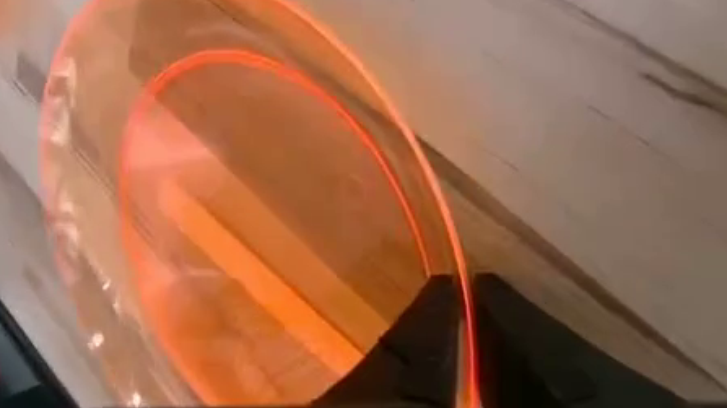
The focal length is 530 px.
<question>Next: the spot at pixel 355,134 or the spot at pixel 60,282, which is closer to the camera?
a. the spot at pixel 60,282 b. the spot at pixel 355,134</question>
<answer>b. the spot at pixel 355,134</answer>
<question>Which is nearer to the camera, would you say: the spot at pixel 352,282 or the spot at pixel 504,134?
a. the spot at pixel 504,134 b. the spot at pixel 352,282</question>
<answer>a. the spot at pixel 504,134</answer>
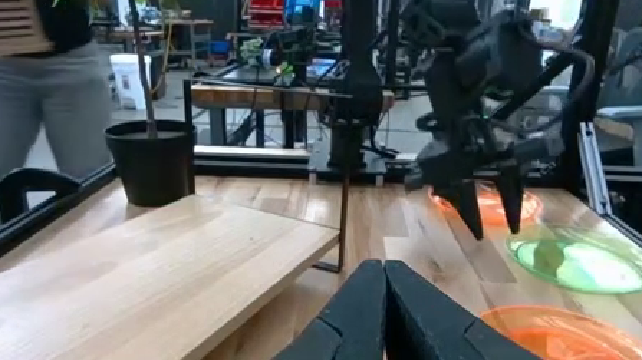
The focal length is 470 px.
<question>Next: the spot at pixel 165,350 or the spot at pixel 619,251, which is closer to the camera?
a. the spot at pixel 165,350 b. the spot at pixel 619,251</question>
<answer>a. the spot at pixel 165,350</answer>
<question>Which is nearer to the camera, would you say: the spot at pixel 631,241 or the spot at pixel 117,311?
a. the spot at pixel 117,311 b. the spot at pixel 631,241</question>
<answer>a. the spot at pixel 117,311</answer>
